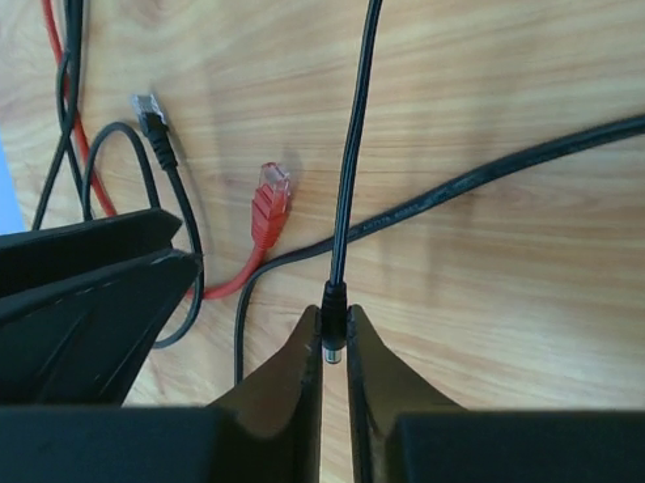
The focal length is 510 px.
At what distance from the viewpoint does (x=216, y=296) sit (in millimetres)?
280

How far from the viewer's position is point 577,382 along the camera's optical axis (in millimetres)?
138

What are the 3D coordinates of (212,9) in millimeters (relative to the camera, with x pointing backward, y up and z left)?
(-222, 101, 48)

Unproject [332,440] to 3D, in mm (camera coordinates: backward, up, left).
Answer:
(-239, -94, -5)

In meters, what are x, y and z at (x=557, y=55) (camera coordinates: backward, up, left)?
(-0.121, 0.045, -0.057)

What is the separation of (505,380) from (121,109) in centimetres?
27.7

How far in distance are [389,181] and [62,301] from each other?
0.364 feet

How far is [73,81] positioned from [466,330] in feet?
1.037

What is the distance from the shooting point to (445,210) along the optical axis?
6.19 inches

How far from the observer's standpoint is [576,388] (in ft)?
0.457

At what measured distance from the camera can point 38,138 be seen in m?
0.477

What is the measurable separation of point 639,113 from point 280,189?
126 millimetres

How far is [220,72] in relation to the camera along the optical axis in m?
0.229

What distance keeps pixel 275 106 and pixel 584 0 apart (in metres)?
0.122

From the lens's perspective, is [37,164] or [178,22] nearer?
[178,22]

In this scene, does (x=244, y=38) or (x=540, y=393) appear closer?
(x=540, y=393)

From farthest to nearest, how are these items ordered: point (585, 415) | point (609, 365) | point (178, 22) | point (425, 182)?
point (178, 22) > point (425, 182) > point (609, 365) > point (585, 415)

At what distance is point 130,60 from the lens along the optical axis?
29.4cm

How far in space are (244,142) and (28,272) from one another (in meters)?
0.101

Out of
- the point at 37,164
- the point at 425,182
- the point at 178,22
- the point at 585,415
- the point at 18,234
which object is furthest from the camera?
the point at 37,164

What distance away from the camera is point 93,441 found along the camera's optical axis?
0.033 metres

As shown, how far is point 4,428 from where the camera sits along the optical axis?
34 millimetres
